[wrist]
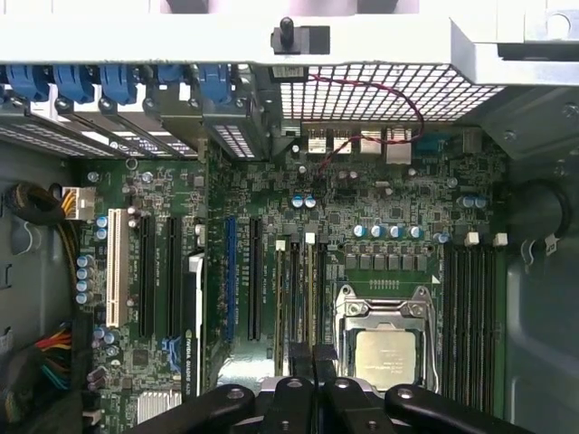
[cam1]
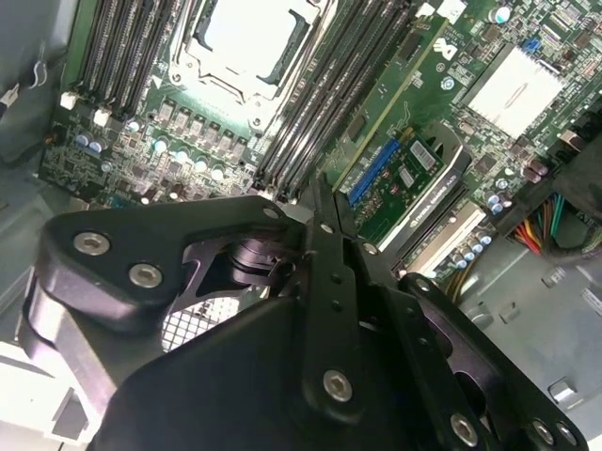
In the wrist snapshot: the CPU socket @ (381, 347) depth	259 mm
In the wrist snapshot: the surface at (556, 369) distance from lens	215 mm
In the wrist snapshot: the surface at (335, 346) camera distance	264 mm
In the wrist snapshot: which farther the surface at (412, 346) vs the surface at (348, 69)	The surface at (412, 346)
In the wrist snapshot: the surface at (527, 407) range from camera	242 mm
